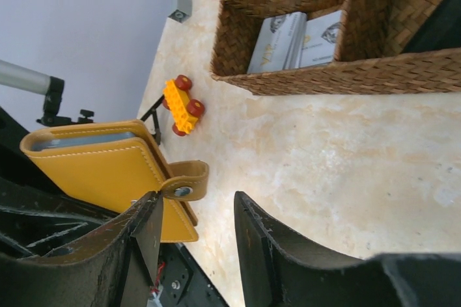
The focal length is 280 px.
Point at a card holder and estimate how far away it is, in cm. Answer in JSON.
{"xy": [105, 172], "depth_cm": 15.1}
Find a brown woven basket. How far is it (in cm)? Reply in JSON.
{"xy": [367, 71], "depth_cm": 20.0}
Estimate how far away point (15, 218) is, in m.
0.182
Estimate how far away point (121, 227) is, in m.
0.093
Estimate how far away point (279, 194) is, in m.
0.325
